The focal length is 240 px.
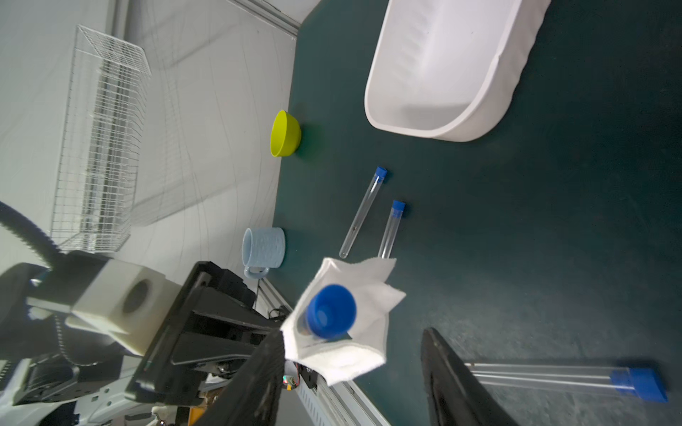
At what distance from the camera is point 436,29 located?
0.303 m

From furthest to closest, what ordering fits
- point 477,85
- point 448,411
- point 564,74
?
point 477,85 > point 564,74 > point 448,411

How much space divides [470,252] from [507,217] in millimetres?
47

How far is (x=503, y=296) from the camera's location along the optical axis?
0.215 m

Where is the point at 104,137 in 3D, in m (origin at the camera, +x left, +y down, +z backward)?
(0.527, -0.140, -0.514)

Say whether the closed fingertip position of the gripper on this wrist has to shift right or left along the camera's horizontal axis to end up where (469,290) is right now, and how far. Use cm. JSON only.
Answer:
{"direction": "right", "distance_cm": 12.1}

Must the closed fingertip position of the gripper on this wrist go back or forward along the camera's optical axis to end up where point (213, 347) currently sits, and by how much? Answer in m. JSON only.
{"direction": "forward", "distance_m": 0.080}

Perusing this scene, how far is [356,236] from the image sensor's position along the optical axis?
15.39 inches

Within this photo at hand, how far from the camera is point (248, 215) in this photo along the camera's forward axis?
708mm

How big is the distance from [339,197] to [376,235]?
122mm

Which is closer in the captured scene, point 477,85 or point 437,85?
point 477,85

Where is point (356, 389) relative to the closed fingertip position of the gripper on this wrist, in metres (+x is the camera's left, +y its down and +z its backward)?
(-0.011, 0.196, -0.252)

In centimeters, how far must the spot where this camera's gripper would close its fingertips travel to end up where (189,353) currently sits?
14.5

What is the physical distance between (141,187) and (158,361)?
1.869 feet

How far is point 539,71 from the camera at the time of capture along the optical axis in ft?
0.699

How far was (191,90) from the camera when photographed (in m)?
0.611

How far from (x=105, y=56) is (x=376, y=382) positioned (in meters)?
0.775

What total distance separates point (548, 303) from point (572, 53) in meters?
0.192

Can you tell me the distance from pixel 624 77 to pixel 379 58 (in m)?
0.215

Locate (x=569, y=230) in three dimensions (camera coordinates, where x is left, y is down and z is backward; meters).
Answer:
(-0.171, 0.016, -0.185)

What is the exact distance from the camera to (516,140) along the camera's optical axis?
0.221 meters

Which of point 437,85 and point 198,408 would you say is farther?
point 437,85

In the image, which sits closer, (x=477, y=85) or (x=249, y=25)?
(x=477, y=85)

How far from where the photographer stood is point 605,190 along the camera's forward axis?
17.2 centimetres

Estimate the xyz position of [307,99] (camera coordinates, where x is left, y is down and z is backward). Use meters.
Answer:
(0.106, -0.262, -0.619)

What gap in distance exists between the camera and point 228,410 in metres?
0.064

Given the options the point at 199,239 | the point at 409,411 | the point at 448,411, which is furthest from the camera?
the point at 199,239
